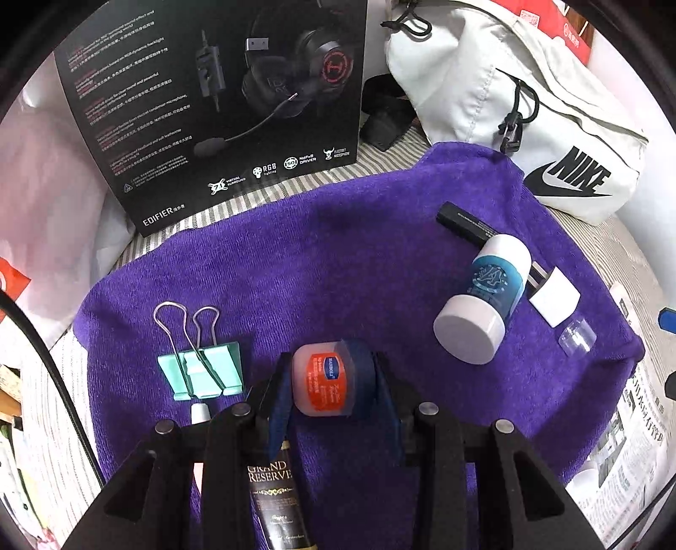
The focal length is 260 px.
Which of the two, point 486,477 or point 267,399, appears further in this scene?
point 267,399

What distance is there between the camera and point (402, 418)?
0.239 ft

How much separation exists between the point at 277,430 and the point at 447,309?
90 millimetres

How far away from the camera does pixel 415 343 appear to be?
13.2 centimetres

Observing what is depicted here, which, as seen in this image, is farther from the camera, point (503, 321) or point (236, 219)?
point (236, 219)

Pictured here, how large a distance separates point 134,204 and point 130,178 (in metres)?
0.024

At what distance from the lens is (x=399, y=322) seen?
13.8 cm

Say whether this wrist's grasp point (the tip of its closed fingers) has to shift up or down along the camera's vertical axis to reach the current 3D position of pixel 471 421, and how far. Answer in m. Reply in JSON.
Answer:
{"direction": "down", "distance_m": 0.031}

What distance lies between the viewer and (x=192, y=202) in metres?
0.179

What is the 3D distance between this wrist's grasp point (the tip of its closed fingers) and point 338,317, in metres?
0.024

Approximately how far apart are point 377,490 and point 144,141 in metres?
0.245

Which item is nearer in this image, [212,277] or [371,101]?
[212,277]

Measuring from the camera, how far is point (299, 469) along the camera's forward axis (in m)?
0.100

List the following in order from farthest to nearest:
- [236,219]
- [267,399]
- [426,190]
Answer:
[426,190], [236,219], [267,399]

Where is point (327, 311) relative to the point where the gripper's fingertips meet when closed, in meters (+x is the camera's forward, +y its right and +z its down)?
(0.010, -0.004, -0.026)

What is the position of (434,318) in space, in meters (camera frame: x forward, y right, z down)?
(0.139, 0.057, 0.014)

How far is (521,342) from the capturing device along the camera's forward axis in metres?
0.130

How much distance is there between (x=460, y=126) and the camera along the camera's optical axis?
0.167 metres

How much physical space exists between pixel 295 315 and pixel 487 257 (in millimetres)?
111

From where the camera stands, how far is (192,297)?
0.136 meters

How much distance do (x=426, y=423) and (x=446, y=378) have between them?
6.1 centimetres

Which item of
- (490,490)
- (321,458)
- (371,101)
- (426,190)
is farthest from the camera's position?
(371,101)

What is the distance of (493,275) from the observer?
0.113 metres

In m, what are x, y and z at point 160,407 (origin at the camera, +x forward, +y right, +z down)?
(0.109, -0.095, 0.062)

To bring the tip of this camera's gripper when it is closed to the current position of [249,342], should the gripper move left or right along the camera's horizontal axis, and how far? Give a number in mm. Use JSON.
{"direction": "left", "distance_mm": 45}

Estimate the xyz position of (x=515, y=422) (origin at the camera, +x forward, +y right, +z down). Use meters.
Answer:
(0.106, 0.102, 0.072)
